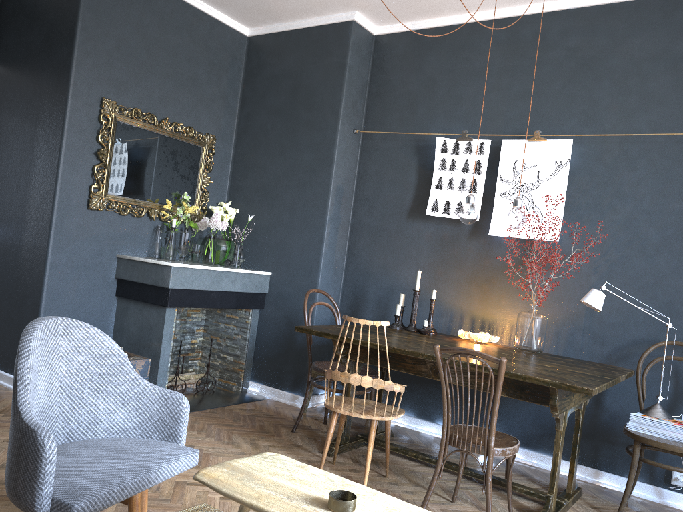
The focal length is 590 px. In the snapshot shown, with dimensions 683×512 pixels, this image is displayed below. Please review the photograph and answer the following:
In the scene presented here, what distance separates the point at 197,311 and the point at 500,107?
2.84 metres

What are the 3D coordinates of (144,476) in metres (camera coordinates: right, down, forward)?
(-0.59, 0.63, 1.76)

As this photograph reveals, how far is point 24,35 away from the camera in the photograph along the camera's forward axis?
13.9ft

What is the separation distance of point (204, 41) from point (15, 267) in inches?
87.8

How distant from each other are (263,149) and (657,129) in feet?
9.43

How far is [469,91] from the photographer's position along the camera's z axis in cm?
421

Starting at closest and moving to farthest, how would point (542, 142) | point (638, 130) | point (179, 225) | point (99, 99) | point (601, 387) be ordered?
point (601, 387) → point (638, 130) → point (542, 142) → point (99, 99) → point (179, 225)

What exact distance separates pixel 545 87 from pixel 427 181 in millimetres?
1008

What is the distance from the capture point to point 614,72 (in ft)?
12.0

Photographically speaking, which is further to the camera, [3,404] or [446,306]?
[446,306]

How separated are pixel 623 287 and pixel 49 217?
12.0ft

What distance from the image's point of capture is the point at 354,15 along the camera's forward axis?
14.6ft

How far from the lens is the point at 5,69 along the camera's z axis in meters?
4.37

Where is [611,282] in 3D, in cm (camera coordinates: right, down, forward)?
(164, 10, 359)

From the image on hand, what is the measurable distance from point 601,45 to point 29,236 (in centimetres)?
394

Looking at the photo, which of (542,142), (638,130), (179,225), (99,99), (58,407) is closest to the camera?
(58,407)

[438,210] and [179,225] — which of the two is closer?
[438,210]

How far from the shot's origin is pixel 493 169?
4062mm

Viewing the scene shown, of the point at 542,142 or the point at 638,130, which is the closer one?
the point at 638,130

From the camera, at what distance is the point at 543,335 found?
3529mm

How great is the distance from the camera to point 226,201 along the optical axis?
16.7 feet

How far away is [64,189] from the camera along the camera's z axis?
153 inches

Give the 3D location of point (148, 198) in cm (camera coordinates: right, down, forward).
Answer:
(-144, -50, 441)
